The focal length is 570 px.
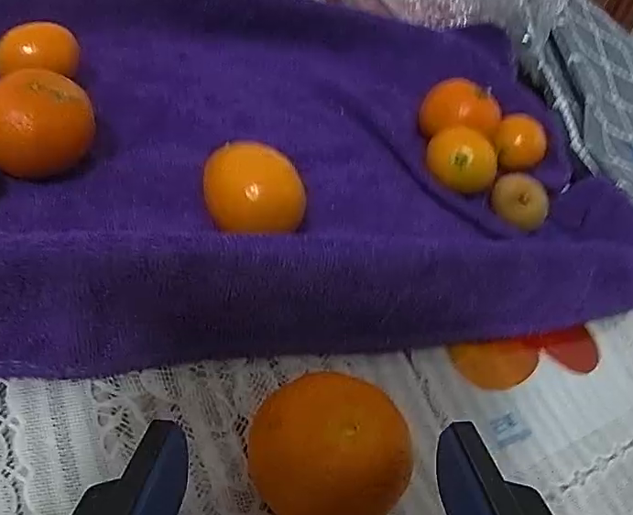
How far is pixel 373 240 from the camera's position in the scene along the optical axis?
0.518ft

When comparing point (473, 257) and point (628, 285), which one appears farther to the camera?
point (628, 285)

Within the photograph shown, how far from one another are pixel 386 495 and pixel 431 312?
70 mm

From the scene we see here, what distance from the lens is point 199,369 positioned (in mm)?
152

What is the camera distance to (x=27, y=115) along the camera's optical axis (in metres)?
0.160

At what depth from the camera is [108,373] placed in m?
0.140

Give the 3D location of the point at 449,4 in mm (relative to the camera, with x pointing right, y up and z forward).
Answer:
(98, 189, 381)

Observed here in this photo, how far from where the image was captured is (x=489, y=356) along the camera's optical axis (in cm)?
19.5

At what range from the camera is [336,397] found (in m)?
0.129

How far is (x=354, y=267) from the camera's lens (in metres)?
0.153

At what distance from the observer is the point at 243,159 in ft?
0.579

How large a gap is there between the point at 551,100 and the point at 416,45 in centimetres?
11.5

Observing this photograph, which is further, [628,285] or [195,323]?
[628,285]

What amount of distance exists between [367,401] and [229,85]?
0.187 meters

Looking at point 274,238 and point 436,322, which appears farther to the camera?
point 436,322

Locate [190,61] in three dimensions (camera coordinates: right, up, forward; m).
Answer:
(-0.064, 0.101, 0.272)

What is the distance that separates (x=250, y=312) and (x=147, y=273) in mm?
31

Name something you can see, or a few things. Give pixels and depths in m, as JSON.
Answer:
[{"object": "big orange", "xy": [329, 454], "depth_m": 0.117}, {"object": "lone orange", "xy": [252, 188], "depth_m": 0.172}, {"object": "purple towel", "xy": [158, 278], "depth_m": 0.132}]
